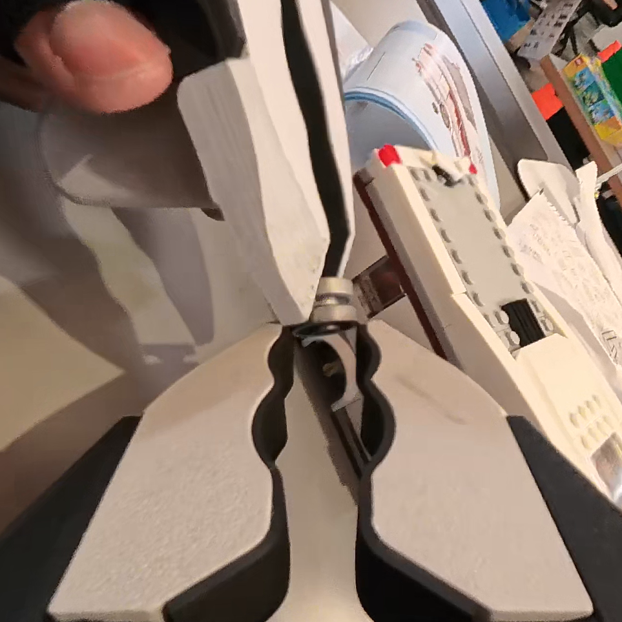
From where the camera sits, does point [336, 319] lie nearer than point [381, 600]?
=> no
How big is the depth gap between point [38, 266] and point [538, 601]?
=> ~4.1 inches
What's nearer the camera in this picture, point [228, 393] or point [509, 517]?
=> point [509, 517]
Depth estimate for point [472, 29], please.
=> ~23.2 inches
